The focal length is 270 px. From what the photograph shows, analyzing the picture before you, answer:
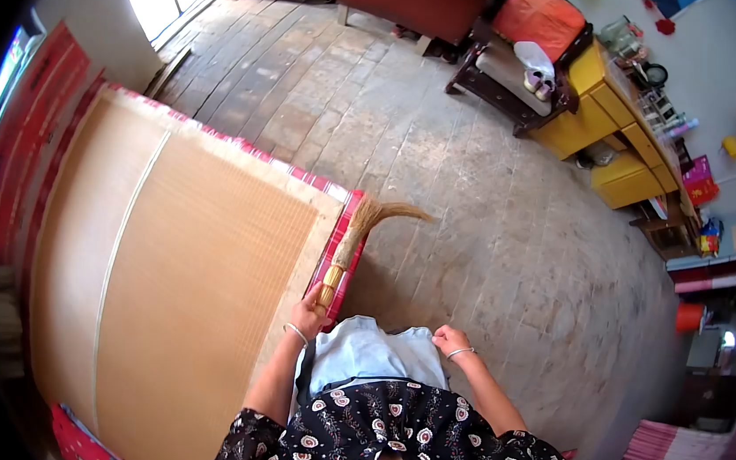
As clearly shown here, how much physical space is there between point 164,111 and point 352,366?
1.109 m

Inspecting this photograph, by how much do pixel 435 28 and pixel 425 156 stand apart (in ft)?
3.159

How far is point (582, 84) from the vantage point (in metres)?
1.065

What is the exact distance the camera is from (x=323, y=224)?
84.1 cm

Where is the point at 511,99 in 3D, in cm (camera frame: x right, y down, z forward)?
(83.6, -78.3, 131.9)

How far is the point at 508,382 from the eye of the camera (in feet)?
4.398

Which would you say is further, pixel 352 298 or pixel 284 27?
pixel 284 27

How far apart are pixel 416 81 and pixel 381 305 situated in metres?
1.384

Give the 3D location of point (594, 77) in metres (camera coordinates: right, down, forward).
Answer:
(1.276, -0.890, 0.964)

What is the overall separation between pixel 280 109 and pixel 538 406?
8.225 ft

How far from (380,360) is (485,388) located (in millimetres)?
204

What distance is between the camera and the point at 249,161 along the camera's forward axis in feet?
2.705

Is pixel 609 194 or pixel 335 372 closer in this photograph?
pixel 335 372

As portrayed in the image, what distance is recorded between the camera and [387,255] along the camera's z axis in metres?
1.360

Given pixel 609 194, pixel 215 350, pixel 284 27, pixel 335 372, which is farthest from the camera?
pixel 609 194

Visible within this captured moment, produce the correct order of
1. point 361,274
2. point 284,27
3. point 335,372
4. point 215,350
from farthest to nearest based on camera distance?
point 284,27 > point 361,274 > point 215,350 > point 335,372

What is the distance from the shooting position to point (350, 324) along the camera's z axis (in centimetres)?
64.1

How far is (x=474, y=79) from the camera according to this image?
4.430 ft

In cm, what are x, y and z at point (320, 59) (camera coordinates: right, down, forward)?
(-32.1, -107.3, 146.5)

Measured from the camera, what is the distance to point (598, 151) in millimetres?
1518

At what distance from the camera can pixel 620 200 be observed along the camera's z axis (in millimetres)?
1673

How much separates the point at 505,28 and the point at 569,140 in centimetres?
86.7

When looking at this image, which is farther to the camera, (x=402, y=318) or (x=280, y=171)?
(x=402, y=318)
